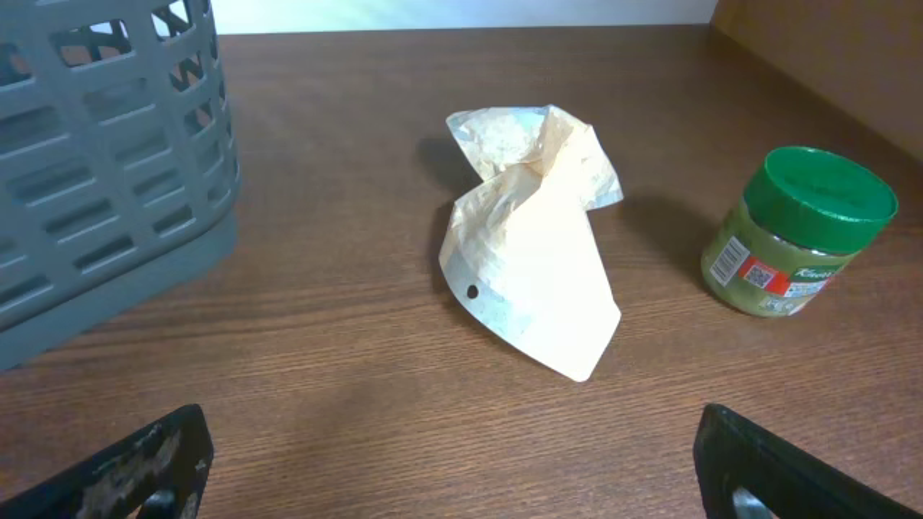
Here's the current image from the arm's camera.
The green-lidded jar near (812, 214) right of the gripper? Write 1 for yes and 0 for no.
1

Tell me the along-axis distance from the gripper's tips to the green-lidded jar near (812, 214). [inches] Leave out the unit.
6.1

